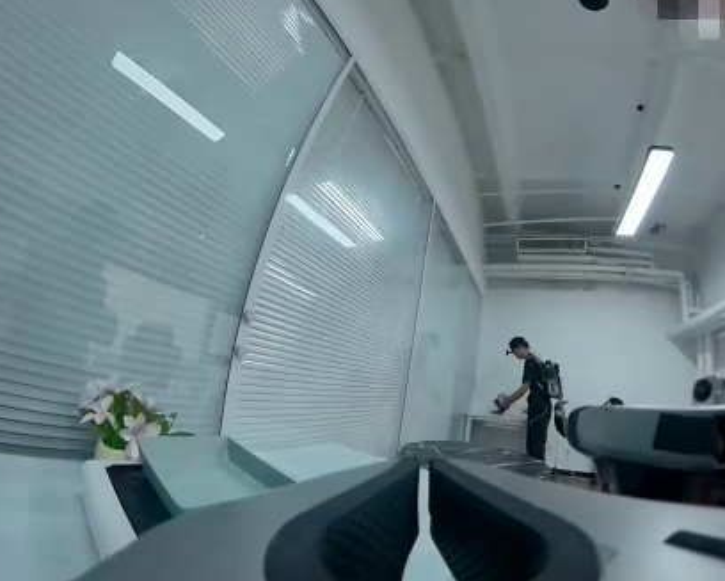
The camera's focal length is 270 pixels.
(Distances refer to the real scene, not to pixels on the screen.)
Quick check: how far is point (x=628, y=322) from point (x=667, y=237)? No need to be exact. 1.3 metres
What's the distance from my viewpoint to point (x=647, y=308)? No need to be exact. 2.3 metres
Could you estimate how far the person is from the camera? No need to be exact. 2.5 metres
